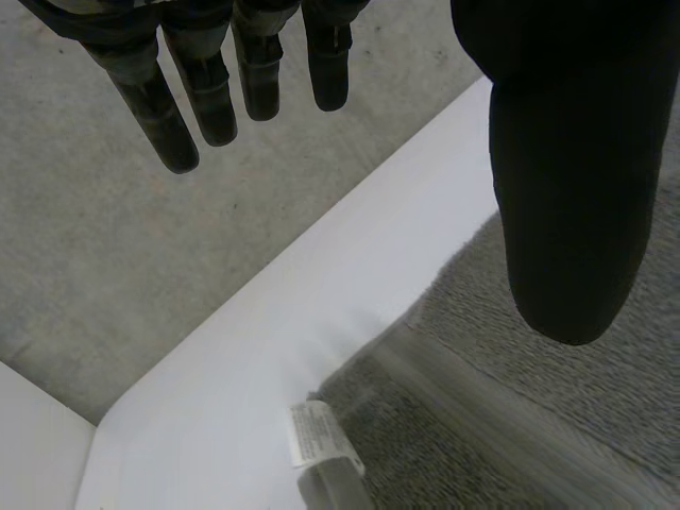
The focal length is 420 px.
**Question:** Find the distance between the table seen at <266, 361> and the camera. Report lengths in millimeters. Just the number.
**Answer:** 425

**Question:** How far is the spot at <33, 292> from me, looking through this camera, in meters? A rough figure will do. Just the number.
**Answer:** 0.54

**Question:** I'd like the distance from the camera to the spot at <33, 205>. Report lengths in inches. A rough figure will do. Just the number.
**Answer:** 20

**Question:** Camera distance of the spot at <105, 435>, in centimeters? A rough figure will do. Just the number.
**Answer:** 53

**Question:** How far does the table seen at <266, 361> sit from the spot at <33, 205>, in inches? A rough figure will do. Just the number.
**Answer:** 14

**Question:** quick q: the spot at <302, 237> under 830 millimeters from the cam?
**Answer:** Yes

